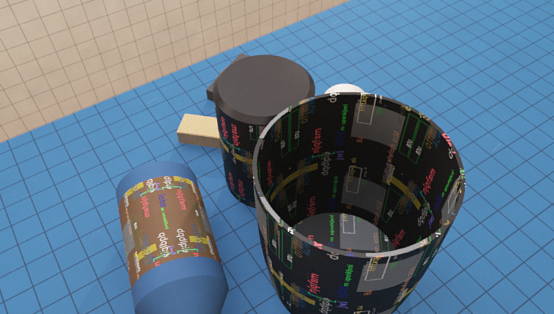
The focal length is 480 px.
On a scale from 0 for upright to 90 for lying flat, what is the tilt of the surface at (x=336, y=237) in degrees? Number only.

90

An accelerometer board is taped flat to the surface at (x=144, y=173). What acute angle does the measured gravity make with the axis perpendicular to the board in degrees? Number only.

8

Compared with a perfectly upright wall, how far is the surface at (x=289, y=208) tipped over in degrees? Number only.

7

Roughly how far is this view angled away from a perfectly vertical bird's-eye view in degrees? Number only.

40

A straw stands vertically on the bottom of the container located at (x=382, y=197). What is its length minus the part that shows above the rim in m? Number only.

0.125

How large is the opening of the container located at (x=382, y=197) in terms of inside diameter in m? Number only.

0.114

